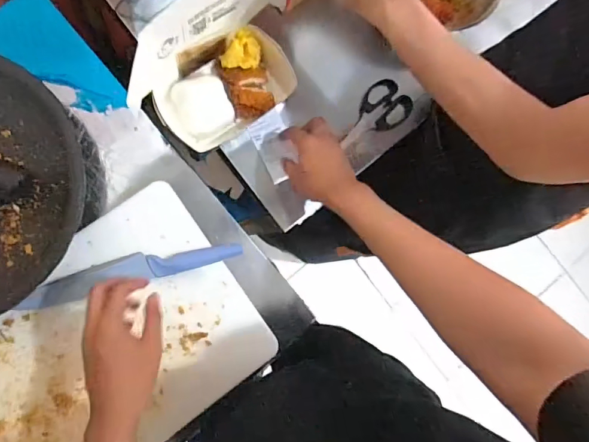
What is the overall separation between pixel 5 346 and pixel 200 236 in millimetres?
302

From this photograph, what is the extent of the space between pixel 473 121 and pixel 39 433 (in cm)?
66.0

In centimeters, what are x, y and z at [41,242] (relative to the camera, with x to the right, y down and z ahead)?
(-32.6, 2.8, 51.0)

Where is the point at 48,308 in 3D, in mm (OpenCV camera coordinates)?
(-344, 121, 558)

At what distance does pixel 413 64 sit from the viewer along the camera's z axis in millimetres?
509

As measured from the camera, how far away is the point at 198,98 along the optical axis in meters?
0.609

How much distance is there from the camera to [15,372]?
1.786 ft

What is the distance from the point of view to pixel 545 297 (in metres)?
1.787

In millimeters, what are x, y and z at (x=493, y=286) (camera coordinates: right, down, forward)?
(172, 56, 427)

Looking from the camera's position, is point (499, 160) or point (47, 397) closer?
point (499, 160)

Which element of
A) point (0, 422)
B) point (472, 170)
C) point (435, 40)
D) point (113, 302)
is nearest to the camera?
point (113, 302)

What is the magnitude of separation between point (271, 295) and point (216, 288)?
0.268 feet

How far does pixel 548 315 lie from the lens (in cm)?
39.8

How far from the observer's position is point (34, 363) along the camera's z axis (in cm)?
54.4

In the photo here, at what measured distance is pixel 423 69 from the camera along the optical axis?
503 mm

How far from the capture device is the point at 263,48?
0.624 meters

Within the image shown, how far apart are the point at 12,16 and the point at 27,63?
0.078m

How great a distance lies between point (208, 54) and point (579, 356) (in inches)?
20.75

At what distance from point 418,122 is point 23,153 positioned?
0.586 m

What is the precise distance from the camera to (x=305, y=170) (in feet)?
1.862

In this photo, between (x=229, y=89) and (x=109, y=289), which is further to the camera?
(x=229, y=89)

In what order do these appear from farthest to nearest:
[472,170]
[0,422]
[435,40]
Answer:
1. [472,170]
2. [0,422]
3. [435,40]

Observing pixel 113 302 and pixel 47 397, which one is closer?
pixel 113 302
